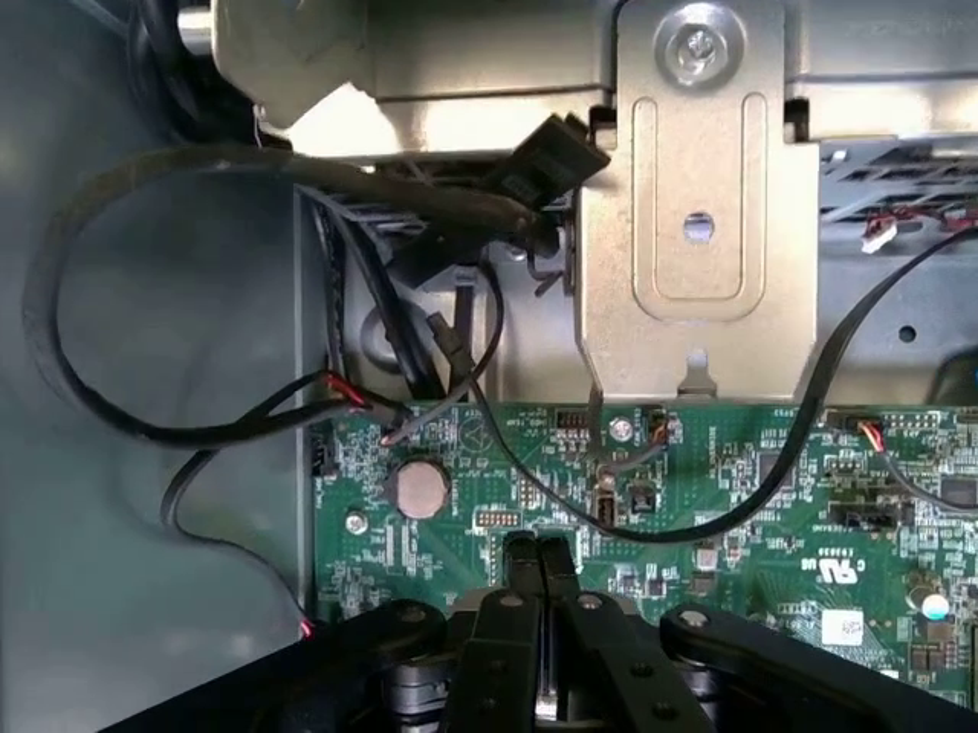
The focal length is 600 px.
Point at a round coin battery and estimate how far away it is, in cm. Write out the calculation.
Position in the image: (420, 489)
Edge pixels: (396, 464), (441, 508)
Apparent span = √((441 - 396)² + (508 - 464)²) = 63 px
Physical span ≈ 2.2 cm
Distance = focal length · physical span / apparent span = 600 · 2.2 / 63 = 21.0 cm
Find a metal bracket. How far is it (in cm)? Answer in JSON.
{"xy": [697, 228], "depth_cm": 12.3}
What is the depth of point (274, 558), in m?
0.194
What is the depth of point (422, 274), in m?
0.208
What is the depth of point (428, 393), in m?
0.219
